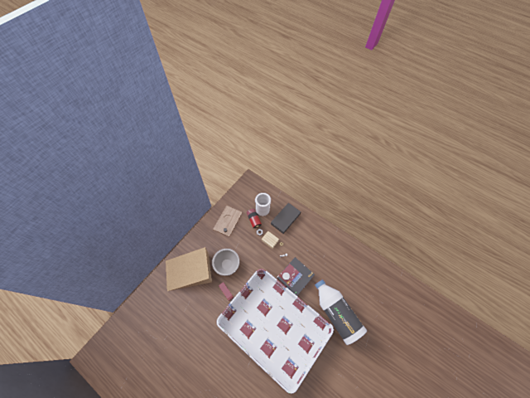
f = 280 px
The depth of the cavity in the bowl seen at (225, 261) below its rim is 3.4 cm.
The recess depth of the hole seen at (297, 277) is 0.4 cm.
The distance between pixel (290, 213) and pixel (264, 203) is 10.0 cm.
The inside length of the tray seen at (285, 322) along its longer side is 26.8 cm.
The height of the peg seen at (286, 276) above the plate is 0.6 cm.
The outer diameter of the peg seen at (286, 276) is 2.1 cm.
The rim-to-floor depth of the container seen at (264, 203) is 7.1 cm.
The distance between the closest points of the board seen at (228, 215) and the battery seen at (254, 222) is 1.7 cm.
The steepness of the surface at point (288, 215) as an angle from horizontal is 0°.
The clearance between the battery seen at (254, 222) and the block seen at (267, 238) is 3.3 cm.
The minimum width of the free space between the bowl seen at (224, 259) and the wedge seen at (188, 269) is 1.3 cm.
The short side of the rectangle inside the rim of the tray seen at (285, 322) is 19.8 cm.
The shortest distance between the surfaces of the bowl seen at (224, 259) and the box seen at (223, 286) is 2.2 cm.
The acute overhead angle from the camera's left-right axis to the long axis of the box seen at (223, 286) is 53°.
